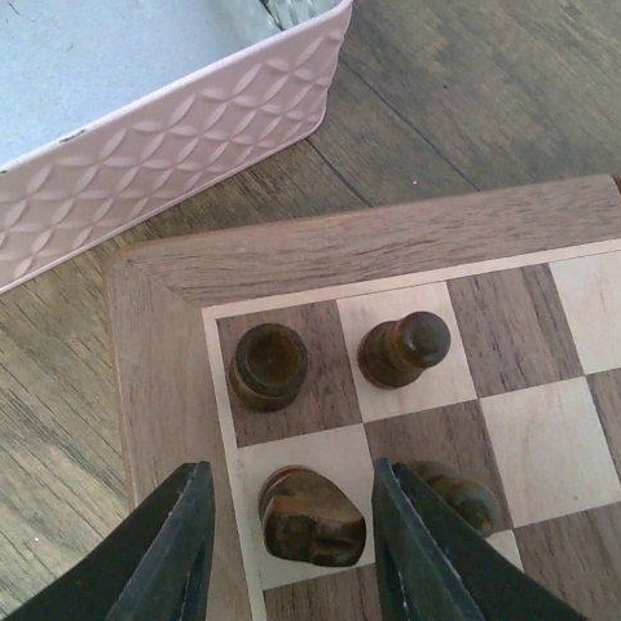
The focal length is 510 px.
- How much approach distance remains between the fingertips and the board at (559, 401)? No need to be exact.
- 3 cm
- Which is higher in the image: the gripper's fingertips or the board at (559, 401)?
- the board at (559, 401)
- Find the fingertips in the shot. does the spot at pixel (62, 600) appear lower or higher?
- lower
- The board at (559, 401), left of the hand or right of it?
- right
